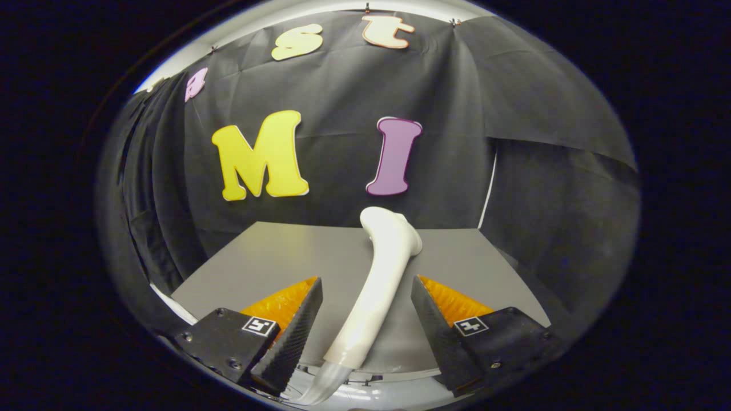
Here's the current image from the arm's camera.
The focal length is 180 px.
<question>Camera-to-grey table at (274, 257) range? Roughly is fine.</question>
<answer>About 25 cm.</answer>
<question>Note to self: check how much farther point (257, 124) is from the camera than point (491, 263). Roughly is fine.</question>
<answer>About 23 cm.</answer>
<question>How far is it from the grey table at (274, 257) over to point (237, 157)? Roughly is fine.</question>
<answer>About 45 cm.</answer>
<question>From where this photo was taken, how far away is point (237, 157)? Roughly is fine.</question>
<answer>About 46 cm.</answer>
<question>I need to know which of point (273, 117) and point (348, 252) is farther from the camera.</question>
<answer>Point (273, 117).</answer>
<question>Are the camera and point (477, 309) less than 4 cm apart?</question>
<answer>No.</answer>
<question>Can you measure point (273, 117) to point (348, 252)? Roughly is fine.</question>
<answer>About 52 cm.</answer>
